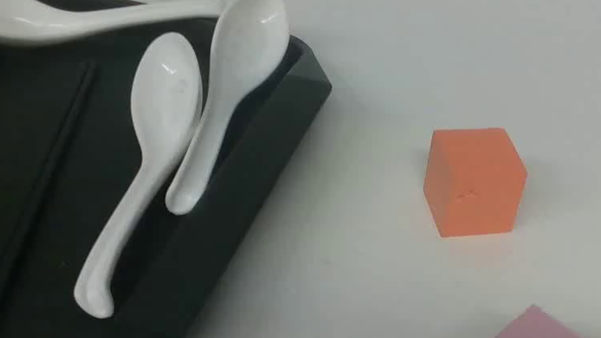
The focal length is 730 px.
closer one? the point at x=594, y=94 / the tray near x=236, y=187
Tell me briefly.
the tray near x=236, y=187
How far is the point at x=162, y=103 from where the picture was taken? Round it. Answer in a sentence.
I'd estimate 37 cm.
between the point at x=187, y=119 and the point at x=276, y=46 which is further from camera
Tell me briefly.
The point at x=276, y=46, by depth.
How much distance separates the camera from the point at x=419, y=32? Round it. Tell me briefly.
Roughly 49 cm.
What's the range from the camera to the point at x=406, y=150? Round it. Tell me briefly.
Maybe 39 cm.
